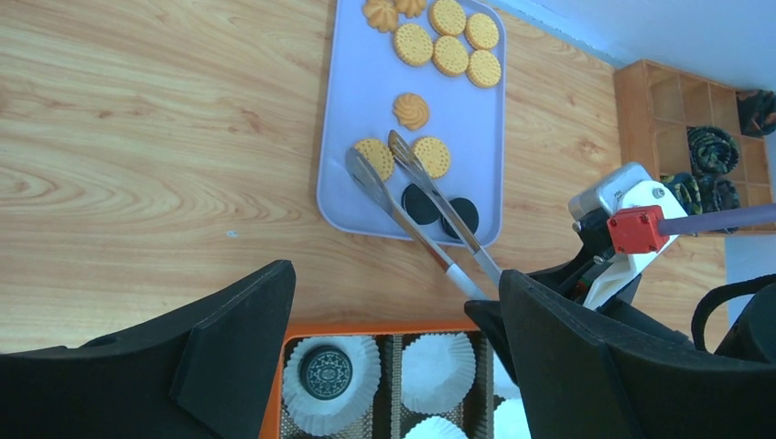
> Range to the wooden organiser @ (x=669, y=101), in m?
0.621 m
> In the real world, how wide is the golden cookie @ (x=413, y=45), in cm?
4.7 cm
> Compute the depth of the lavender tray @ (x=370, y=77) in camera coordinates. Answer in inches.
16.6 in
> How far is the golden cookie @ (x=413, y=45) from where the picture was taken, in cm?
43.8 cm
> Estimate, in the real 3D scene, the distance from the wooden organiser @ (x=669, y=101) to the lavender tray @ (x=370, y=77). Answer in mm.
506 mm
